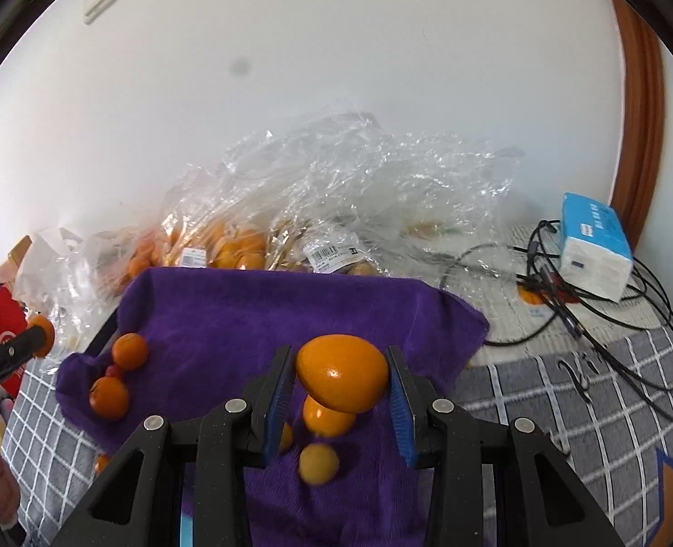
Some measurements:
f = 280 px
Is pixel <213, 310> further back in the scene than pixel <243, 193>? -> no
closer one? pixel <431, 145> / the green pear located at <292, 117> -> not in the image
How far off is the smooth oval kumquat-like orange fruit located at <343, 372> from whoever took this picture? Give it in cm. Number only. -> 9.6
